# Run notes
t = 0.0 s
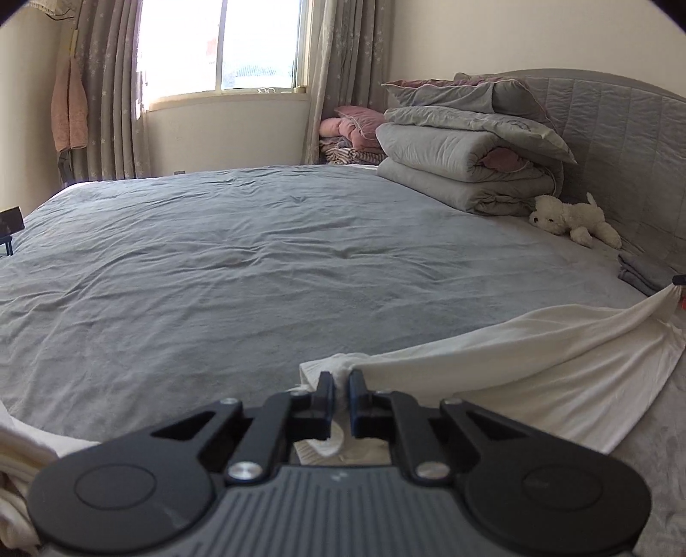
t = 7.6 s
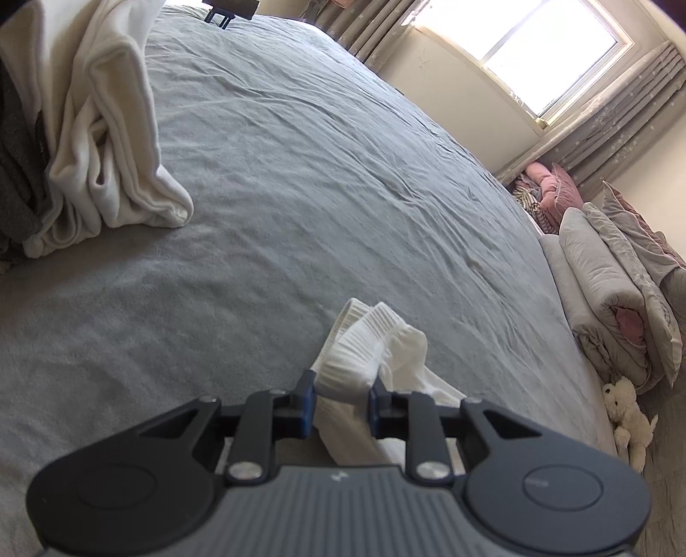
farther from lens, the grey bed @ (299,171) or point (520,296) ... point (520,296)
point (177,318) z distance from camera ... 17 cm
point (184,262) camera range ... 19 cm
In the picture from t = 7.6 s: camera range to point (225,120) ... 32 cm
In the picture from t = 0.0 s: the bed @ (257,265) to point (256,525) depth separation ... 40 cm
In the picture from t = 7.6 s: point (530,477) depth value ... 5 cm
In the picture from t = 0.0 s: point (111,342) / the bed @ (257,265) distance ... 23 cm
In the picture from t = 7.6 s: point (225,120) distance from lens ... 32 cm
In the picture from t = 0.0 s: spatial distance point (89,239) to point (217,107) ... 199 cm
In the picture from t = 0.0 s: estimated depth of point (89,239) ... 55 cm
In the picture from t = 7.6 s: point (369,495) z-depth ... 6 cm
